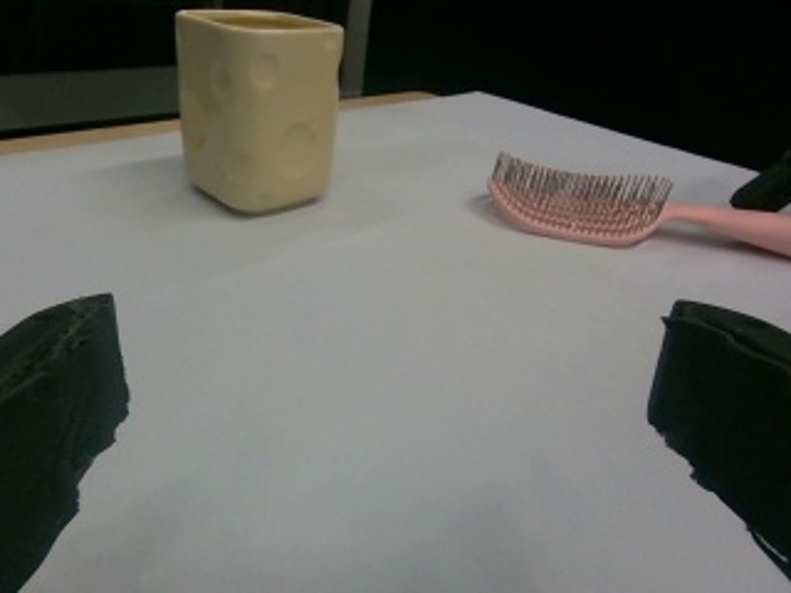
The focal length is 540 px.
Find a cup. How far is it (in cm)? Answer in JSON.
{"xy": [258, 55], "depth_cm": 28.8}
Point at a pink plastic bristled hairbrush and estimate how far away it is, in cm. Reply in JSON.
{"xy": [574, 206], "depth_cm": 36.0}
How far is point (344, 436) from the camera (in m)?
0.198
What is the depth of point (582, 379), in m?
0.239
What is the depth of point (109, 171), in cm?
38.5
